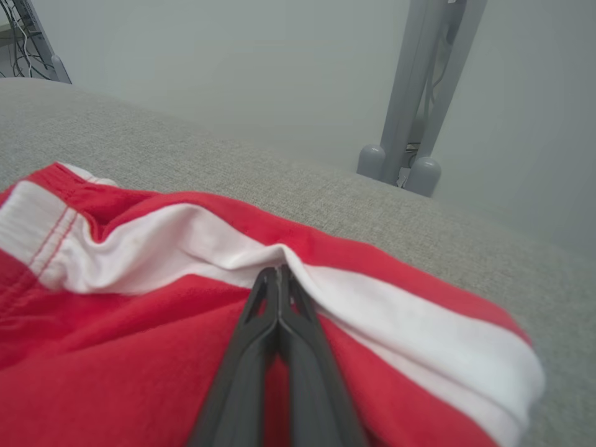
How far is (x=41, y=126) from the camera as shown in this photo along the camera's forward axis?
247 mm

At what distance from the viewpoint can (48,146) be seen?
21.8cm

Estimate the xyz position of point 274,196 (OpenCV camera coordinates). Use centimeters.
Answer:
(-1.4, -1.5, 17.5)

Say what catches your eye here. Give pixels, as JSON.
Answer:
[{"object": "puckered garment", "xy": [63, 323]}]

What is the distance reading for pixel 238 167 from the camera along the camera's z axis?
0.196 metres

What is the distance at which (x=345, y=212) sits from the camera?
166mm

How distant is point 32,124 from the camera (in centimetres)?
25.1

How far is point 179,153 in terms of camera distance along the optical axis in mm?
210

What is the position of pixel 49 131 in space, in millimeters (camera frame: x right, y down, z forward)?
(-203, -76, 238)

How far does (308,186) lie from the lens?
0.605ft

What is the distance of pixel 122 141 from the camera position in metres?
0.223
